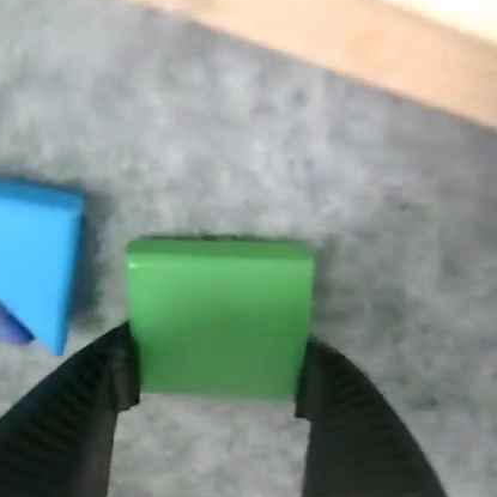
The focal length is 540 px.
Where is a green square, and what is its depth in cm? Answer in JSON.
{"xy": [219, 308], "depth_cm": 10.0}
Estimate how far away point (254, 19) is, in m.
0.08
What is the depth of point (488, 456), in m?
0.13
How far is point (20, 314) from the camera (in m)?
0.11
